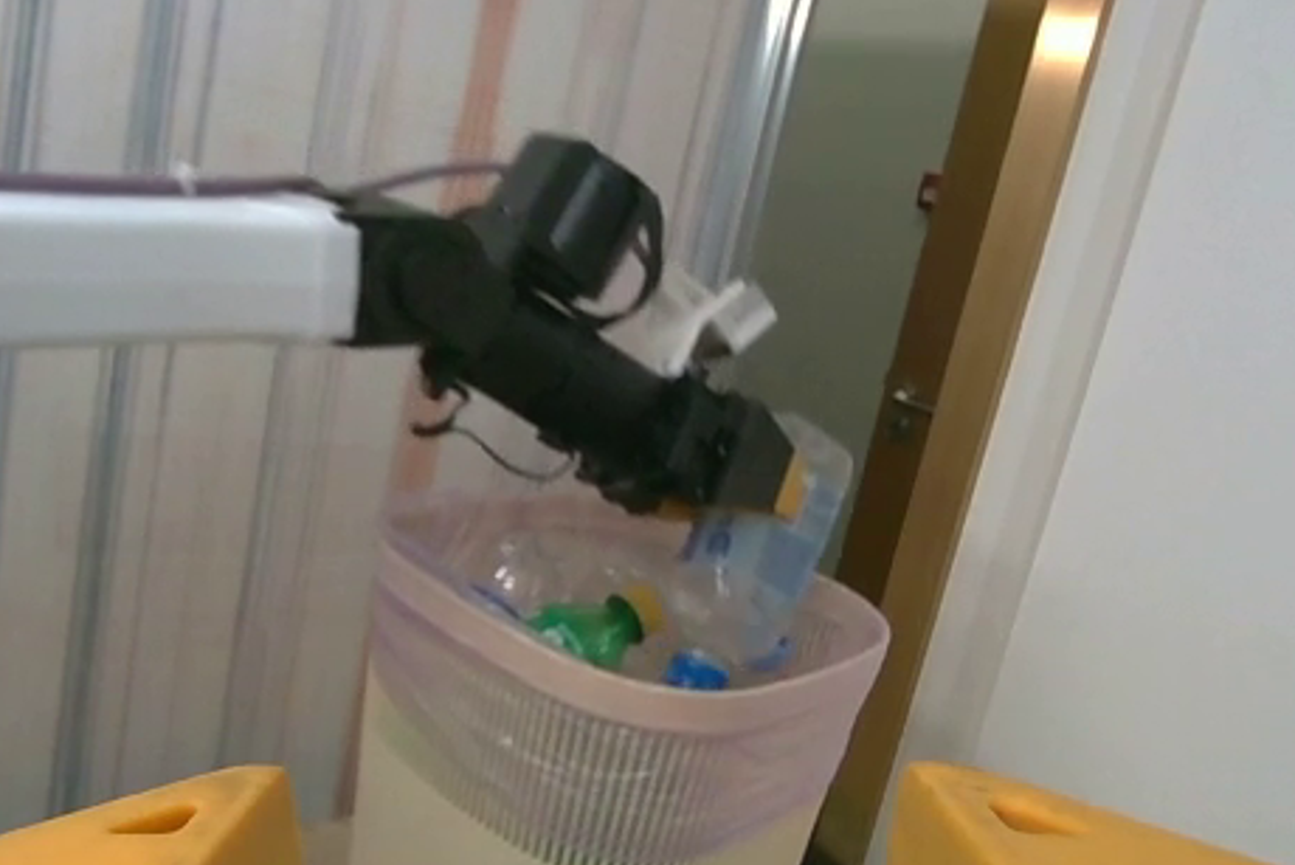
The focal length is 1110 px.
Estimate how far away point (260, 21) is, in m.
0.713
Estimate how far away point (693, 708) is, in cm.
47.1
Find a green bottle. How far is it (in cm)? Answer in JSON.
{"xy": [603, 632], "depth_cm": 59.6}
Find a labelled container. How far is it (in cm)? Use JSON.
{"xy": [578, 838], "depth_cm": 49.5}
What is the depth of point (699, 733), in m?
0.477
